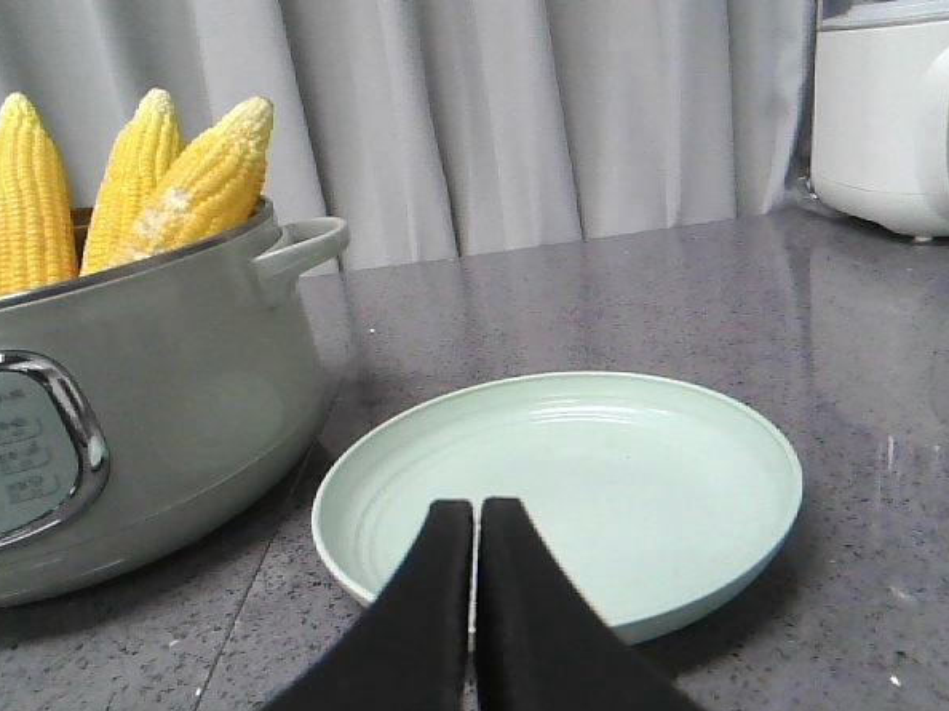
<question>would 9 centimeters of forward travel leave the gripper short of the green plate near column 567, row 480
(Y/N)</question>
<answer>Y.</answer>
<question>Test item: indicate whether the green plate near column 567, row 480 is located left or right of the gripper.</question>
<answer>Pretty sure it's right.</answer>
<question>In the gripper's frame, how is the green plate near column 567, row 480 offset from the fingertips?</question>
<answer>It's 4.4 centimeters right, 11.2 centimeters down and 21.8 centimeters forward.</answer>
